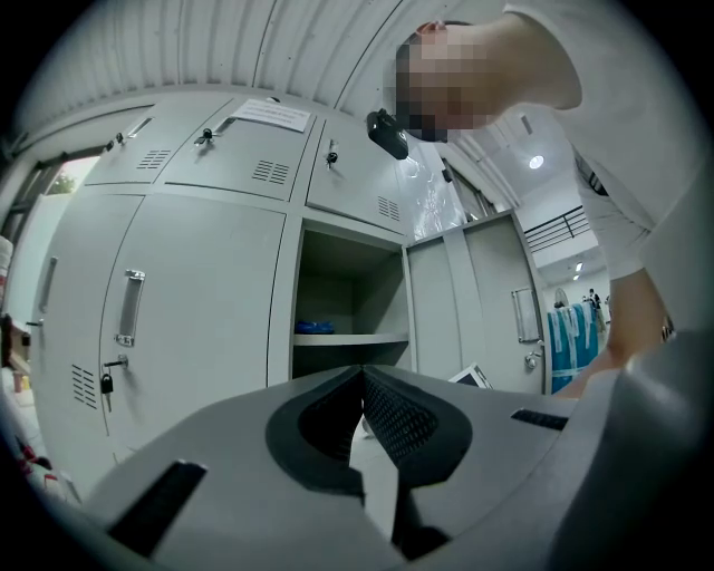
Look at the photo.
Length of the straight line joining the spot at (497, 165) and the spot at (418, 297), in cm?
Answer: Just about 590.9 cm.
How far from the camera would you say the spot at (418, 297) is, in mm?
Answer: About 362 mm from the camera.
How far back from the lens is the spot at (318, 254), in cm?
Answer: Maybe 48.4 cm.
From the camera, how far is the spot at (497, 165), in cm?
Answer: Looks like 335.8 cm.
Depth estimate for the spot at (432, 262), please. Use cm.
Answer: 35.2 cm.
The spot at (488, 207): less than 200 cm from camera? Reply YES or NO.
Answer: NO.
